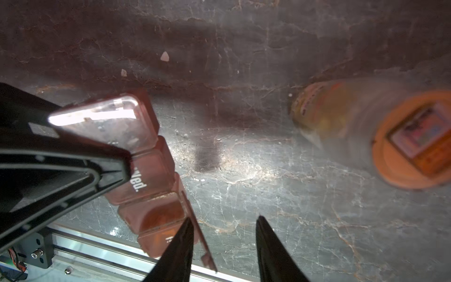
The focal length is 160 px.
Prompt: If the jaws kept going straight ahead, would they pass within 28 millimeters of the lid at (x=152, y=165)?
Response: no

Prompt: how much further does the gripper need to advance to be level with the lid at (x=152, y=165)
Report lengths in millimetres.
Response: 10 millimeters

